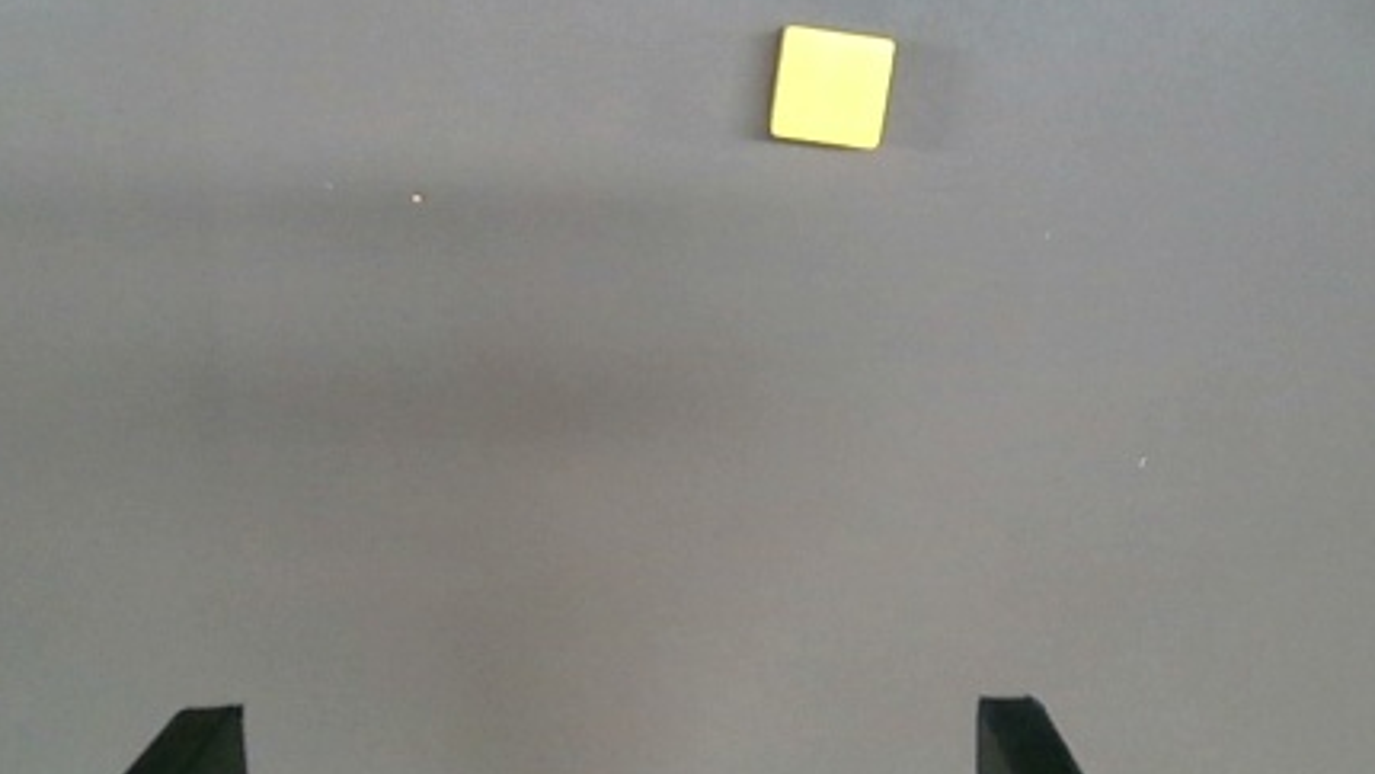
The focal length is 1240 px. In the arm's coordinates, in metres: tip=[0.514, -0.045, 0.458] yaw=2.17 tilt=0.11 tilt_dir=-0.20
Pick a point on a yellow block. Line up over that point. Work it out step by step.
Yellow block: at (832, 78)
Spot straight below the gripper: (734, 216)
Error right in the image ≈ 0.047 m
Error up in the image ≈ 0.070 m
Image right, in the arm's axes = (cos(yaw), sin(yaw)) = (cos(2.17), sin(2.17)) = (-0.564, 0.826)
Image up, in the arm's axes = (-sin(yaw), cos(yaw)) = (-0.826, -0.564)
Move = error right · image right + error up · image up = 0.047 · (-0.564, 0.826) + 0.070 · (-0.826, -0.564) = (-0.084, -0.001) m
New position = tip + move = (0.514, -0.045) + (-0.084, -0.001) = (0.430, -0.046) m
Length of the move = √((-0.084)² + (-0.001)²) = 0.084 m
Lined up to begin with (within 0.02 m)? 0.084 ≥ 0.02, so no
